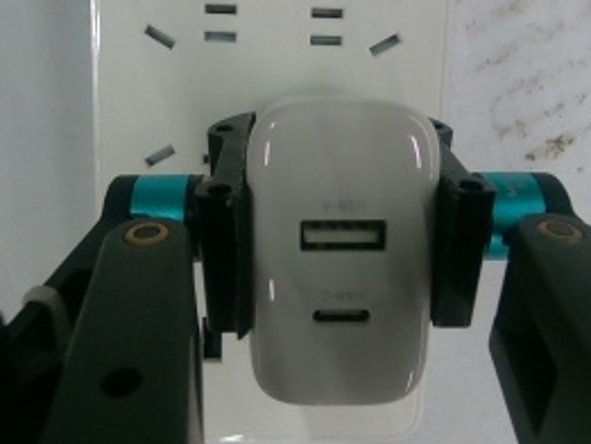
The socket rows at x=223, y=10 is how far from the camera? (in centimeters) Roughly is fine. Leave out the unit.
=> 12
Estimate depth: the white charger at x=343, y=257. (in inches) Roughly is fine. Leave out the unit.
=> 4
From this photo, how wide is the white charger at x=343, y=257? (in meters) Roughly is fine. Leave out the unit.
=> 0.03
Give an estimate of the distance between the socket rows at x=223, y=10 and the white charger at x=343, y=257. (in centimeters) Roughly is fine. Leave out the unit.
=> 7
